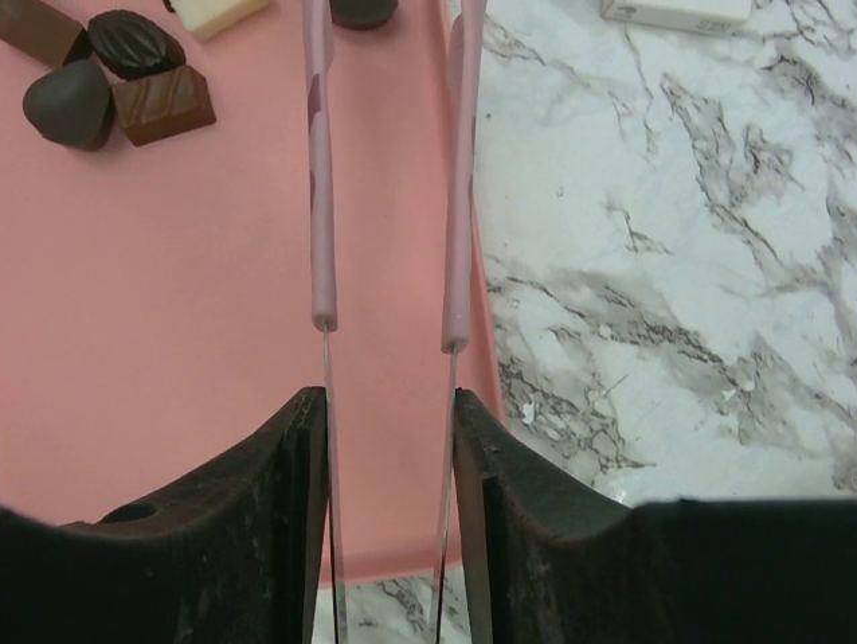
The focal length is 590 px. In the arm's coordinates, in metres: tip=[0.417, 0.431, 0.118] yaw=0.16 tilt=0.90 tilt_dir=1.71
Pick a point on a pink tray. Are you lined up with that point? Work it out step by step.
Pink tray: pixel (113, 261)
Going straight down, the gripper lands at: (395, 379)
Gap right in the picture ~ -0.117 m
Gap up in the picture ~ 0.049 m
Picture right, in the arm's axes = (cos(yaw), sin(yaw)) = (cos(0.16), sin(0.16)) = (0.987, 0.159)
Picture up, in the arm's axes = (-sin(yaw), cos(yaw)) = (-0.159, 0.987)
Move = gap right * picture right + gap up * picture up = -0.117 * (0.987, 0.159) + 0.049 * (-0.159, 0.987) = (-0.123, 0.030) m
Target = tip + move = (0.417, 0.431) + (-0.123, 0.030) = (0.294, 0.461) m
Length of the move = sqrt((-0.123)**2 + 0.030**2) = 0.127 m
Lined up (within 0.02 m)? 0.127 >= 0.02, so no
